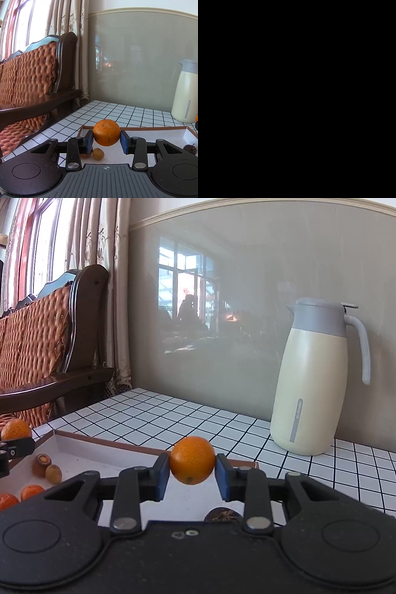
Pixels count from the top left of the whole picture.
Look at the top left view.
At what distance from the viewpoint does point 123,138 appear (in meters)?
0.114

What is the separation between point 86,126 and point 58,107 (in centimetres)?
28.7

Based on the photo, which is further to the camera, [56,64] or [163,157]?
[56,64]

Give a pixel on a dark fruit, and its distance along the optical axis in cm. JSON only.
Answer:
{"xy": [190, 149], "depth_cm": 20.0}

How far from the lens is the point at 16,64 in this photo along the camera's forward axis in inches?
29.78

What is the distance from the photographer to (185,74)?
36.4 cm

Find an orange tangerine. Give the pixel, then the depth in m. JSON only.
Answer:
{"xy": [106, 132], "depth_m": 0.133}

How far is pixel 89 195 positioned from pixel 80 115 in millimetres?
435

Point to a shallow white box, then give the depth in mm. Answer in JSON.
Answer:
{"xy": [186, 134], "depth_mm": 269}

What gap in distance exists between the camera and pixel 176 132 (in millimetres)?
280

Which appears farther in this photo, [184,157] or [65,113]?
[65,113]

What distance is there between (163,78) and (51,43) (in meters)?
0.642

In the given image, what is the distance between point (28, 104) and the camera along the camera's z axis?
0.363 m

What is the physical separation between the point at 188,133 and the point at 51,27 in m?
0.927

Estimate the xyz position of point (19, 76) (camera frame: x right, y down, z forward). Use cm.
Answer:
(-61.5, -18.0, 70.8)

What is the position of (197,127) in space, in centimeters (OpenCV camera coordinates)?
(18.1, 5.0, 14.6)

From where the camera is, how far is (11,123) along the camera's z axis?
0.271 metres

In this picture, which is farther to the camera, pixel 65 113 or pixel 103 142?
pixel 65 113

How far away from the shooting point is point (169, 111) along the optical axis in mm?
530

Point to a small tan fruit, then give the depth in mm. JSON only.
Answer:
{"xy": [98, 153], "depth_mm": 228}

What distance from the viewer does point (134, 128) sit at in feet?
0.946
